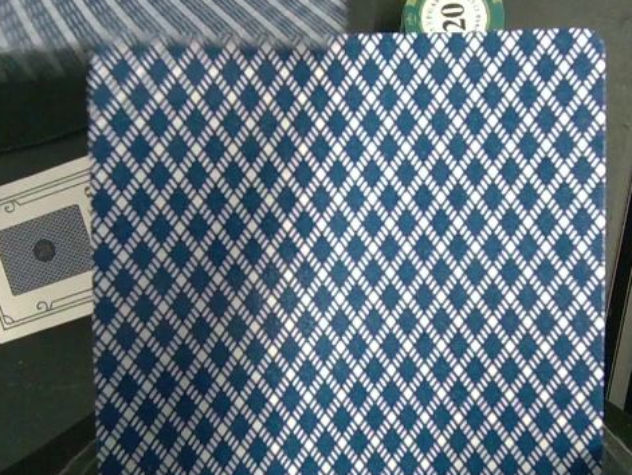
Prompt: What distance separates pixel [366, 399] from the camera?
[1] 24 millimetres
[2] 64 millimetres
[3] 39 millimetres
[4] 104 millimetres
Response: [2] 64 millimetres

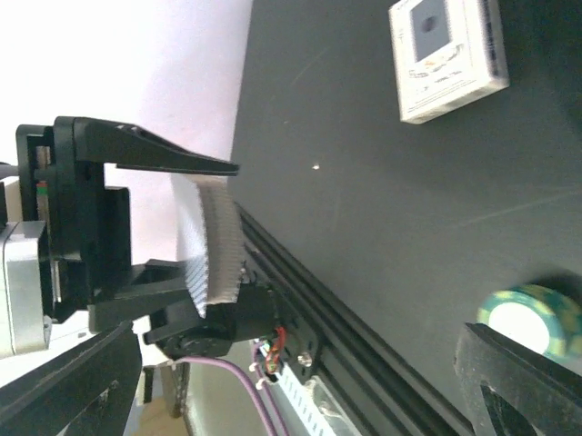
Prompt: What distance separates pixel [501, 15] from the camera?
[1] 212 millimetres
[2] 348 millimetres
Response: [1] 212 millimetres

